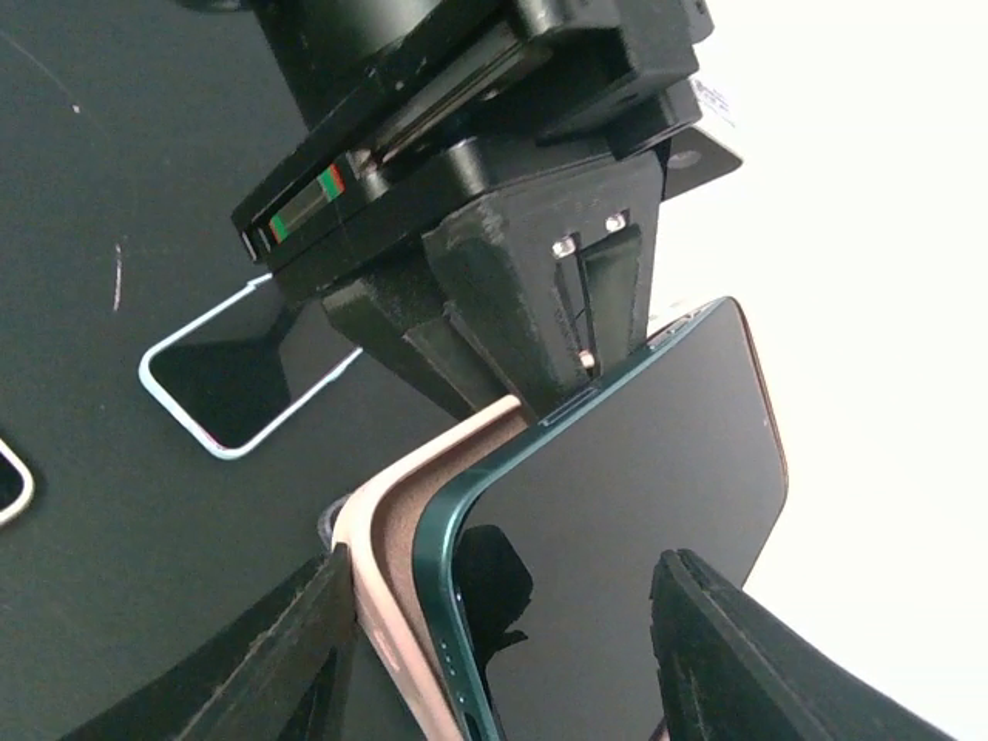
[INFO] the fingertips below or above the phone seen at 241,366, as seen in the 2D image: below
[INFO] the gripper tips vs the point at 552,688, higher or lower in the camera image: higher
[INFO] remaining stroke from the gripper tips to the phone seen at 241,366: 24.6 centimetres
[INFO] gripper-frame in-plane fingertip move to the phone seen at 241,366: 15.2 centimetres to the left; 8.0 centimetres down
